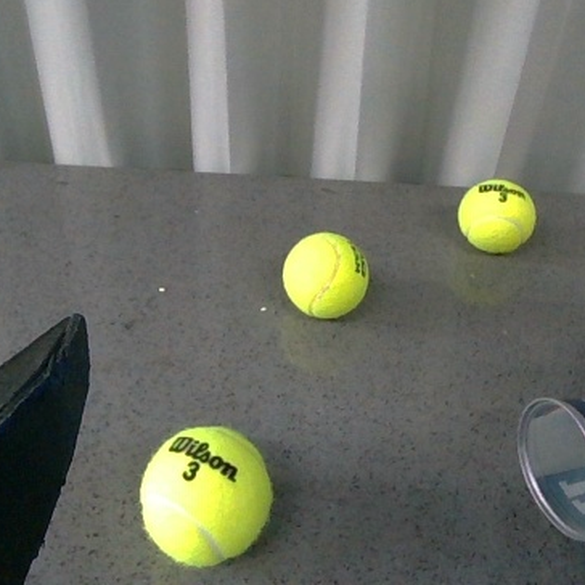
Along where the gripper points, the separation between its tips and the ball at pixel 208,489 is 12.2 cm.
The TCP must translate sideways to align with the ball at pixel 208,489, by 4.7 cm left.
